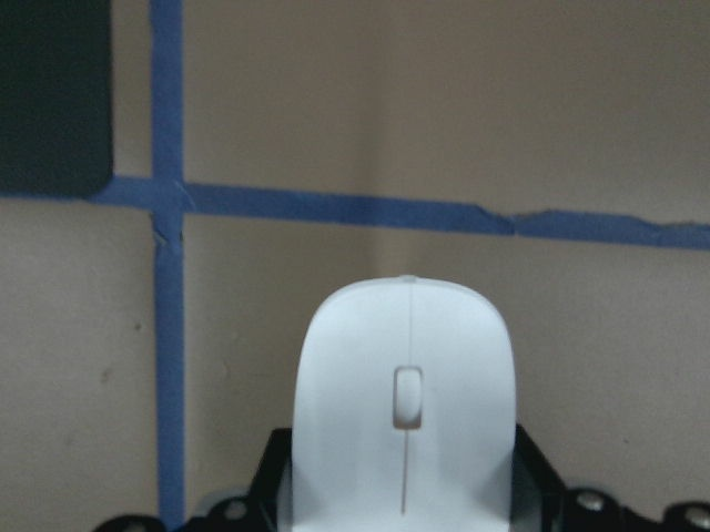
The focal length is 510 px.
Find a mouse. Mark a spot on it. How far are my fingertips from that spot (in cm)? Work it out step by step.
Where the fingertips would meet: pixel (396, 455), depth: about 16.0 cm
Mouse: pixel (403, 446), depth: about 13.1 cm
Forward = object depth - fingertip depth = 13.1 - 16.0 = -2.9 cm
Right of the fingertips: about 0.0 cm
Down from the fingertips: about -1.3 cm
Straight-line distance = sqrt(forward^2 + right^2 + down^2) = sqrt((-2.9)^2 + 0.0^2 + (-1.3)^2) = 3.2 cm
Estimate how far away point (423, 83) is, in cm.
16.3
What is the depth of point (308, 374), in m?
0.132
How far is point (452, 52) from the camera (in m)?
0.161
